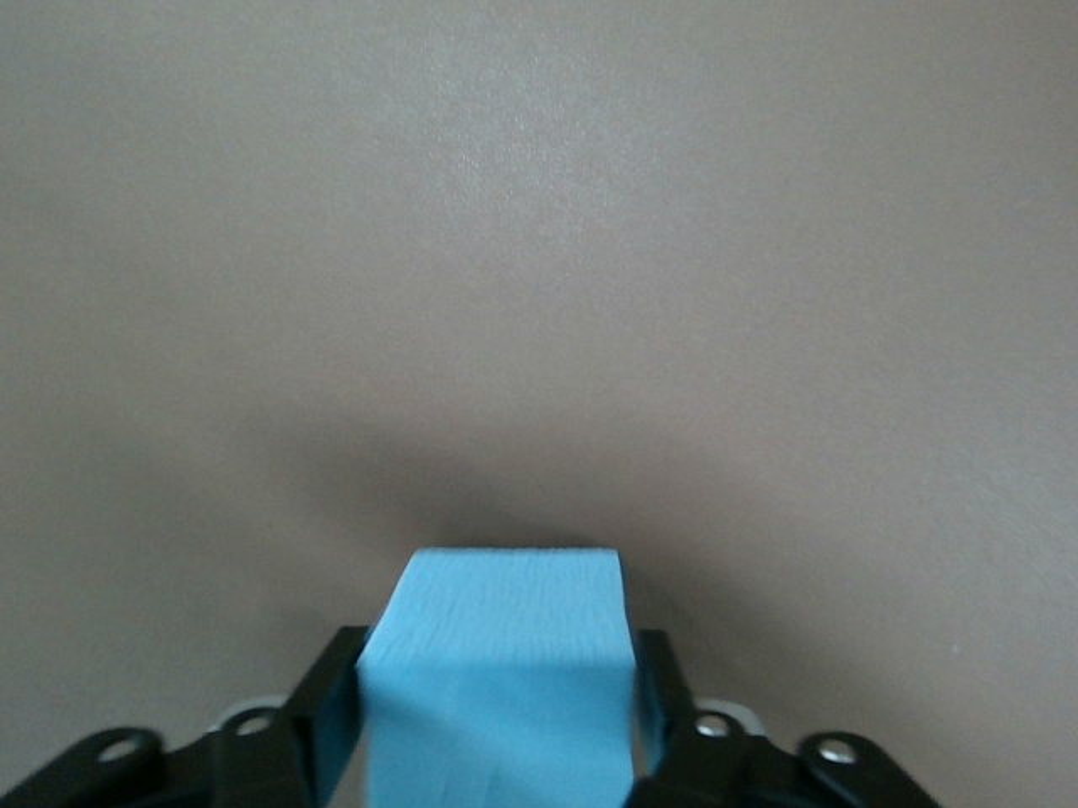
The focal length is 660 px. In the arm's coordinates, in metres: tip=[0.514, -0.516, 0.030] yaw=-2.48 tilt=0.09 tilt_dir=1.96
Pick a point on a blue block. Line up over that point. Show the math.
Blue block: at (501, 615)
Going straight down, the gripper lands at: (503, 658)
Offset right in the picture ≈ 0.001 m
Offset up in the picture ≈ 0.017 m
Picture right, in the arm's axes = (cos(yaw), sin(yaw)) = (cos(-2.48), sin(-2.48)) = (-0.789, -0.614)
Picture up, in the arm's axes = (-sin(yaw), cos(yaw)) = (0.614, -0.789)
Move = offset right × picture right + offset up × picture up = 0.001 × (-0.789, -0.614) + 0.017 × (0.614, -0.789) = (0.010, -0.014) m
Target = tip + move = (0.514, -0.516) + (0.010, -0.014) = (0.524, -0.530) m
Length of the move = √(0.010² + (-0.014)²) = 0.017 m
Lined up already (within 0.02 m)? 0.017 < 0.02, so yes
